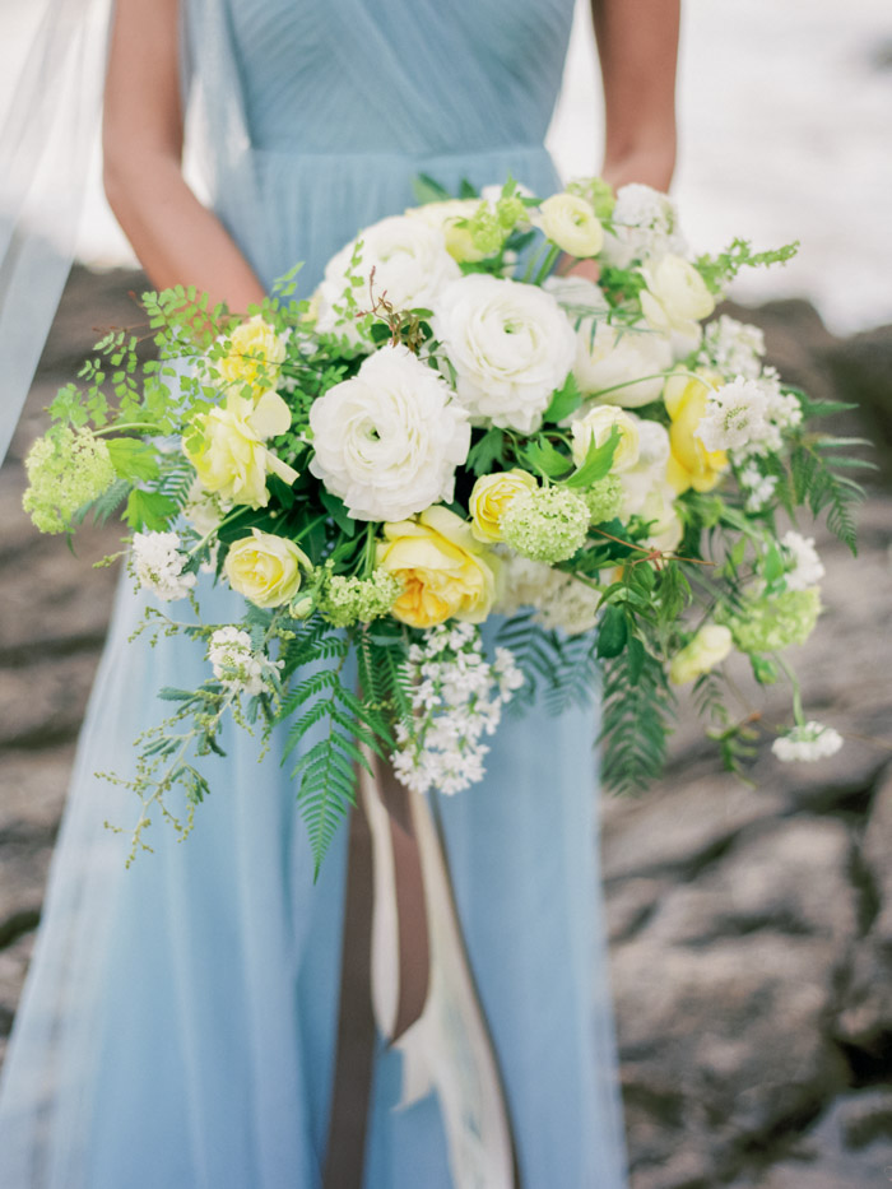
Q: Confirm or deny: the white ranunculus flower at (389, 437) is wider than 6 centimeters.
A: yes
Q: Judging by the image, how wide do you think the yellow rose at (438, 569) is (centimeters)? Digits only.
A: 7.4
Q: Guess how far the yellow rose at (438, 569) is from the lens. In centimeters, please. Digits only.
A: 78.0
Q: Would you mind estimating how wide the green viburnum bloom at (65, 477) is (centimeters)? Digits only.
A: 6.0
